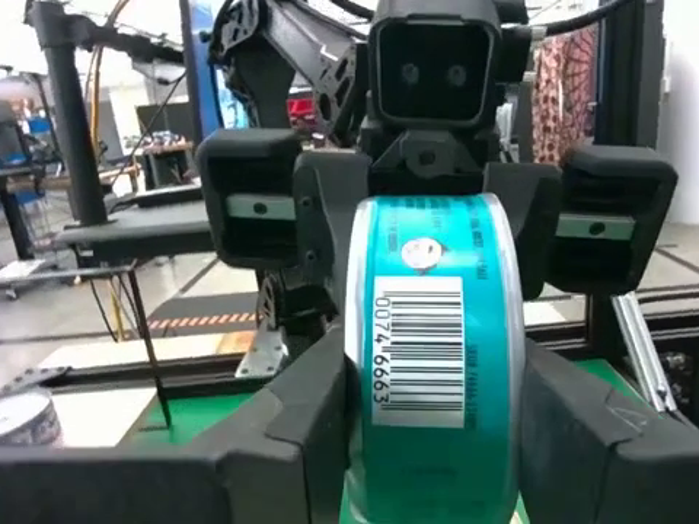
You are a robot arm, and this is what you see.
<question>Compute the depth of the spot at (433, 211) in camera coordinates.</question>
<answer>About 10.5 cm</answer>
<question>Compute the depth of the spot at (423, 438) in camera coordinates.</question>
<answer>About 8.7 cm</answer>
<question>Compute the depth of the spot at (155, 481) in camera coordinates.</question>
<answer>About 3.6 cm</answer>
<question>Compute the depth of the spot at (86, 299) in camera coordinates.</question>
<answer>About 359.6 cm</answer>
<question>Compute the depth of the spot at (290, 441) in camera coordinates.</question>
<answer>About 6.1 cm</answer>
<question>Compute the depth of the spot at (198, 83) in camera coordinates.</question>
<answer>About 82.0 cm</answer>
